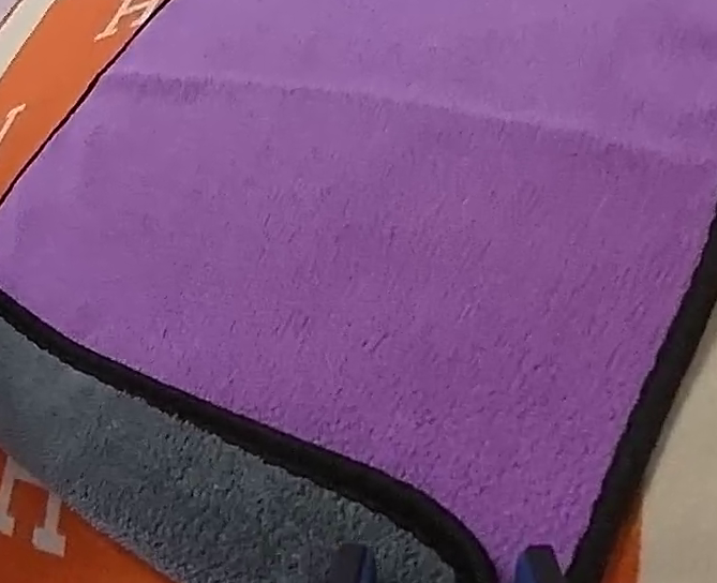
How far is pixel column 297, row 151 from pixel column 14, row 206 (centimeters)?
about 15.2 cm
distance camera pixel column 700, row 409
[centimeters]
about 13.5 cm
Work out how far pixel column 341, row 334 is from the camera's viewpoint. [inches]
about 6.9 in
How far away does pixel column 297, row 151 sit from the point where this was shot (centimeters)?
about 21.8 cm
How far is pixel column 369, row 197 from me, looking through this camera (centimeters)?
about 19.6 cm
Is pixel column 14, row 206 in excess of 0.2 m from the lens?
yes
